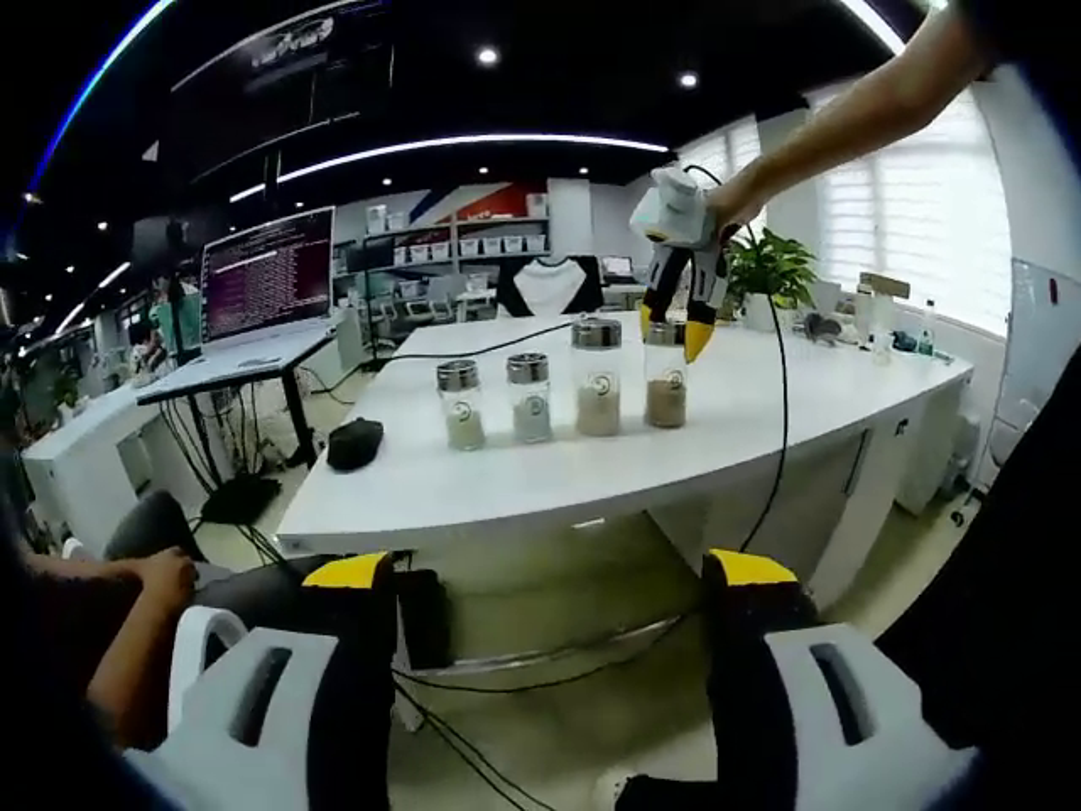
Input: how long the tall jar at pixel 595,337 is? Give it in m.
Output: 0.127 metres
Input: width of the tall jar at pixel 595,337? Give it in m.
Output: 0.047 metres
Input: depth from camera for the monitor at pixel 267,271
Give it in m.
Output: 0.500 metres
Input: Depth estimate for the tall jar at pixel 595,337, please. Give it in m.
Output: 0.363 metres
